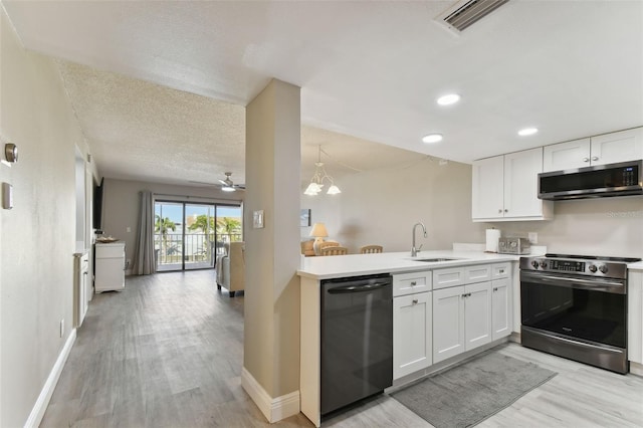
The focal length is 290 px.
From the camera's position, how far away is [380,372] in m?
2.05

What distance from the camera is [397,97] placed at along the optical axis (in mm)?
2234

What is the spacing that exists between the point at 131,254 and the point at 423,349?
8105 mm

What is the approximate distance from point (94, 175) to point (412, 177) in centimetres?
598

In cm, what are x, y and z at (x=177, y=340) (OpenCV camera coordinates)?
(-157, 137, 319)

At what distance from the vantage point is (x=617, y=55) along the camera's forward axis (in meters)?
1.66

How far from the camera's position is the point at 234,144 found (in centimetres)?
434

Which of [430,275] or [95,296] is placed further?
[95,296]

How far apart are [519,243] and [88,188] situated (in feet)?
20.0

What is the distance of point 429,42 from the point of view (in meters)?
1.56

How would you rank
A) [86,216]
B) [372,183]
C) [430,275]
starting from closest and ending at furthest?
[430,275] → [86,216] → [372,183]

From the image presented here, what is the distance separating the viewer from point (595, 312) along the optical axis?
2.66 meters

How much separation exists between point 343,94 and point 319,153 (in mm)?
2597

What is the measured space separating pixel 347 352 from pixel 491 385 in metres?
1.32

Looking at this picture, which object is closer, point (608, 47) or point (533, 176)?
point (608, 47)

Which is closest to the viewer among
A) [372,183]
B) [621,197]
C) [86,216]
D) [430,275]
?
[430,275]

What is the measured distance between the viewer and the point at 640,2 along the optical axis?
4.20ft

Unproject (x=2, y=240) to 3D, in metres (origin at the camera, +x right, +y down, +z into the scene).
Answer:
(-1.45, 0.12, 1.33)

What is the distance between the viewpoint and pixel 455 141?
322 centimetres

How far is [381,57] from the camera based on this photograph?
1.70 m

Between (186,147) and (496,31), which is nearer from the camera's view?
(496,31)

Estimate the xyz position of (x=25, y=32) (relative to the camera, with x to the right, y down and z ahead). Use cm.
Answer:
(-151, -92, 149)

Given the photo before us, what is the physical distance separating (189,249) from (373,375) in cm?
795
